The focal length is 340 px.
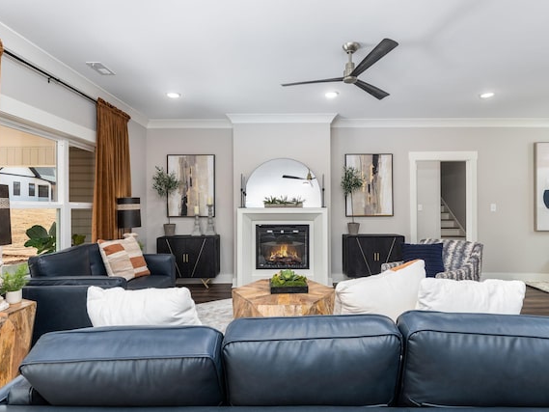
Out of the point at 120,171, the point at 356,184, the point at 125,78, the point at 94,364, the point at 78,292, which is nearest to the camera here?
the point at 94,364

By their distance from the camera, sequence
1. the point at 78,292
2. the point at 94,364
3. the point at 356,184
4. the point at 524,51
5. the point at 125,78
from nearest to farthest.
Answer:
the point at 94,364 < the point at 78,292 < the point at 524,51 < the point at 125,78 < the point at 356,184

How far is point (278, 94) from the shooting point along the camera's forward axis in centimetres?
406

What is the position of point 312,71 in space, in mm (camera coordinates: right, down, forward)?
(382, -1348, 3355)

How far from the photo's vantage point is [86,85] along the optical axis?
3717 mm

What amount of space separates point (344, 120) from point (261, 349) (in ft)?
15.8

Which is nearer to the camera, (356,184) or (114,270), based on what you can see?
(114,270)

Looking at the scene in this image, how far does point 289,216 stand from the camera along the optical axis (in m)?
5.07

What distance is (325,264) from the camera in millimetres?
4905

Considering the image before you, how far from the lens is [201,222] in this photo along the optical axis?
5.36 m

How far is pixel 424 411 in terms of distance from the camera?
2.92ft

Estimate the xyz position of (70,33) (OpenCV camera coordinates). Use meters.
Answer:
(-1.60, -1.36, 2.70)

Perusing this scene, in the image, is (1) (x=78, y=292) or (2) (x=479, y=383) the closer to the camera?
(2) (x=479, y=383)

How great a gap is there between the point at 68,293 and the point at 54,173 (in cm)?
166

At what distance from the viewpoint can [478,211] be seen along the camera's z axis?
17.2 ft

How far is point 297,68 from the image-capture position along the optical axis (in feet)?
10.8

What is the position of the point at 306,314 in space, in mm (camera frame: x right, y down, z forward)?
(224, 753, 2327)

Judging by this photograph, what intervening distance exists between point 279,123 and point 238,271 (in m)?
2.29

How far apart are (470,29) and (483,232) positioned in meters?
3.71

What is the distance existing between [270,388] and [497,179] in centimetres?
569

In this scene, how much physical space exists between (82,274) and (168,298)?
210 cm

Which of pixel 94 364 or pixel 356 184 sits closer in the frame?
pixel 94 364

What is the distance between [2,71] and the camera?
8.80 ft
